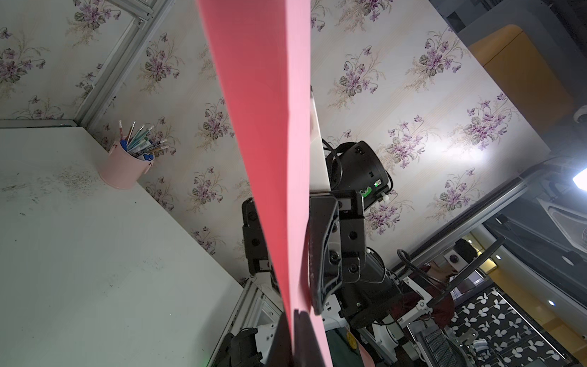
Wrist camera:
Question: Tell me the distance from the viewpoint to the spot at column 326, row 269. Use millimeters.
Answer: approx. 195 millimeters

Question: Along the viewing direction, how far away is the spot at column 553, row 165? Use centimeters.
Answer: approx. 60.1 centimeters

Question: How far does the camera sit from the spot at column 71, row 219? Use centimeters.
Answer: approx. 54.4 centimeters

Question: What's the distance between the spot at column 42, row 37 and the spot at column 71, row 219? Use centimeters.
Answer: approx. 39.4 centimeters

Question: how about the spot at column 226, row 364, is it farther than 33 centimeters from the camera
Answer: yep

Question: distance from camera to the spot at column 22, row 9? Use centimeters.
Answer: approx. 49.0 centimeters

